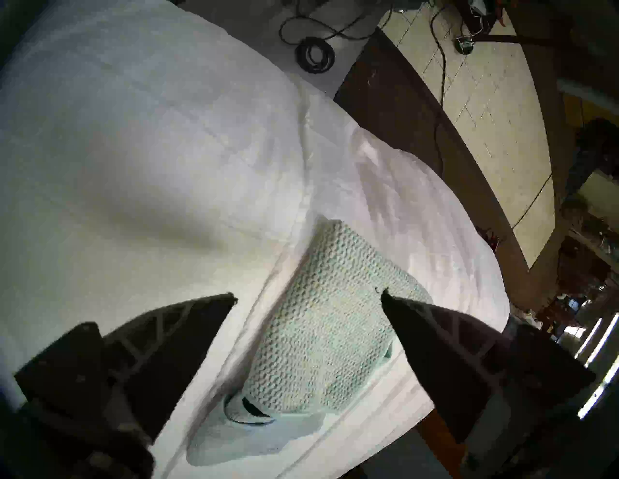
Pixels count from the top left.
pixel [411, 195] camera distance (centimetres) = 36
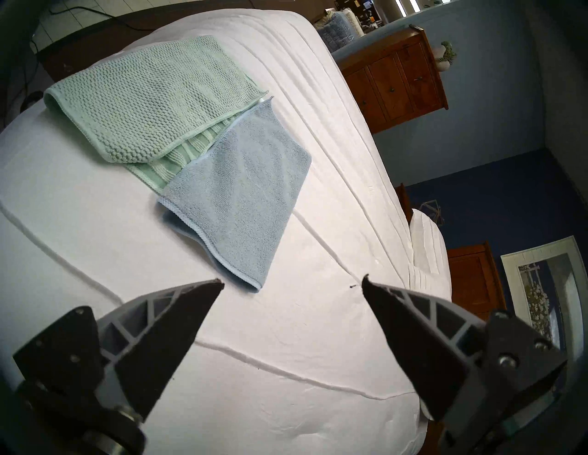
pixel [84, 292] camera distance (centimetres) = 13
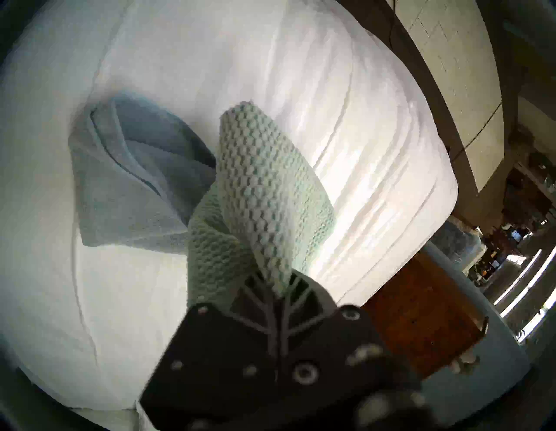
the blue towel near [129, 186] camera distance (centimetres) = 16
